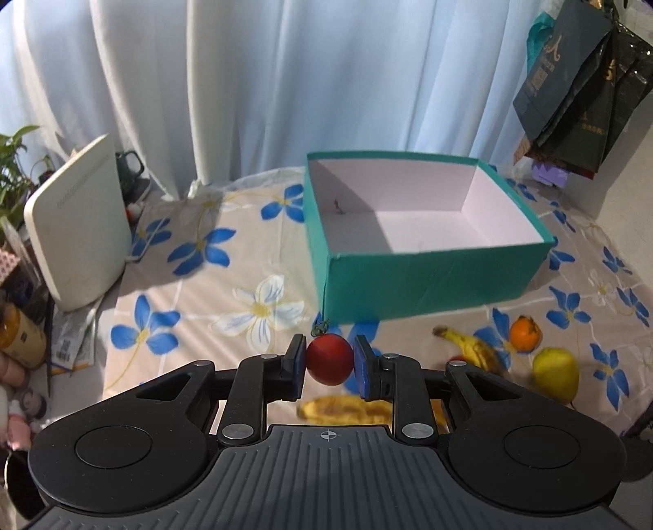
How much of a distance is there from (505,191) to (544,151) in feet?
0.81

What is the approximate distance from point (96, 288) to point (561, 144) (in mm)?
821

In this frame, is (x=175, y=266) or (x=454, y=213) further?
(x=454, y=213)

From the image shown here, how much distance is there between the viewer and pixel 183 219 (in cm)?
45.5

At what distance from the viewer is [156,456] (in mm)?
47

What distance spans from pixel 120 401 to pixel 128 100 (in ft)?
1.68

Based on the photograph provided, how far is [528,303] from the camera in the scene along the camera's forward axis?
36.7cm

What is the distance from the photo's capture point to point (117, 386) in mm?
262

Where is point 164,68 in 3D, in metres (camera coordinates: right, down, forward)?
(-0.275, -0.340, 0.381)

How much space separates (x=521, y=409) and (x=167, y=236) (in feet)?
1.58

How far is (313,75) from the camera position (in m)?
0.47

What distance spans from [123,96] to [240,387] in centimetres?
51.5

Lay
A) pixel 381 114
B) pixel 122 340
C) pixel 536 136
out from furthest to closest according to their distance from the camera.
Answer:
pixel 381 114, pixel 536 136, pixel 122 340

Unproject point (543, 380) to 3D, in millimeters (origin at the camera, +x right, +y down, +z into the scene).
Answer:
(238, 123, 258)

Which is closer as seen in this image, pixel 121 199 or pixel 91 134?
pixel 121 199

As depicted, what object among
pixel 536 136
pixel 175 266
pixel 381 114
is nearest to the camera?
pixel 175 266

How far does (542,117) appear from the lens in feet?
1.34

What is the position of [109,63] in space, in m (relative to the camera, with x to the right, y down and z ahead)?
(-0.337, -0.318, 0.298)

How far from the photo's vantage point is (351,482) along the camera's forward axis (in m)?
0.05

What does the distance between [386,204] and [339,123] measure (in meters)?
0.22

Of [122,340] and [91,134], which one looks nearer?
[122,340]

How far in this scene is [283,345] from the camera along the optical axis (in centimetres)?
31.8

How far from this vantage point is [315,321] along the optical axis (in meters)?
0.34
